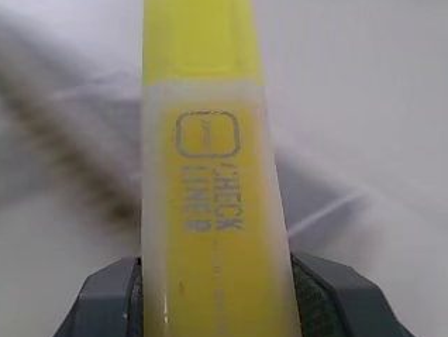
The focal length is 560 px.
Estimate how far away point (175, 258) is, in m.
0.086
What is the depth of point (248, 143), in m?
0.100
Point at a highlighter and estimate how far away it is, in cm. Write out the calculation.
Position in the image: (213, 216)
Edges: (142, 243), (287, 238)
Apparent size = sqrt((287 - 142)^2 + (243 - 238)^2) = 145 px
True size ≈ 2.3 cm
Depth = focal length * true size / apparent size = 560 * 2.3 / 145 = 8.9 cm
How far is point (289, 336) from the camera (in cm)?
8.0
